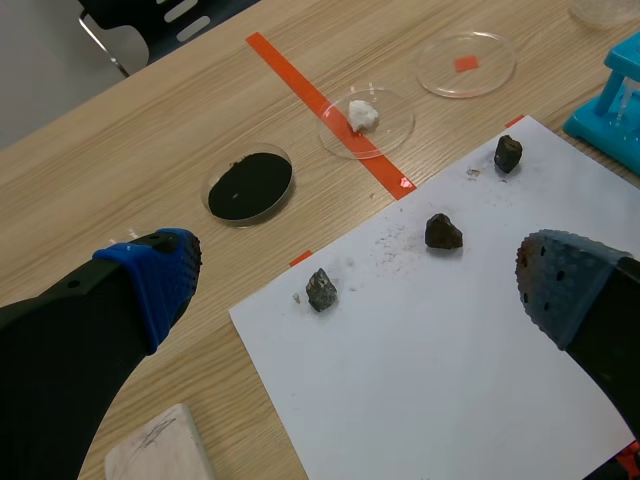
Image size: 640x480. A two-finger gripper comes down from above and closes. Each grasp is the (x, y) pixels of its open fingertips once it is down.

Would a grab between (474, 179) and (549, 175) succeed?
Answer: No

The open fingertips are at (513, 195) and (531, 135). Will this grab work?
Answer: No

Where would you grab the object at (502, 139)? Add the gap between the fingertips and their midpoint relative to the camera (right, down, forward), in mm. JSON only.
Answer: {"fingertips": [[480, 156], [535, 163]], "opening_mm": 41, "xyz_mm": [145, -69, 310]}

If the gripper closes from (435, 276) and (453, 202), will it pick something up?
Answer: Yes

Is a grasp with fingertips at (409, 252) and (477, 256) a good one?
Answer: No

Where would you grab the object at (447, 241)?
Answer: [[410, 235], [477, 239]]

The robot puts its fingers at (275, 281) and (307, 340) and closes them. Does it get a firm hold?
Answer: No

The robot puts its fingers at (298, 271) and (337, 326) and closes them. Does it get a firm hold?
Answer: Yes

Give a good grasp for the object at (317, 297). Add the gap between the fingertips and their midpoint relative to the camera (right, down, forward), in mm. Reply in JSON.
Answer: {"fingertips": [[296, 310], [346, 279]], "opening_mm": 43, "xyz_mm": [-1, 35, 289]}

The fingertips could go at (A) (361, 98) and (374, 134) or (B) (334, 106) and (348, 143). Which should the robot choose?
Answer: A

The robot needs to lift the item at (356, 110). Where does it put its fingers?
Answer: [[327, 135], [397, 104]]

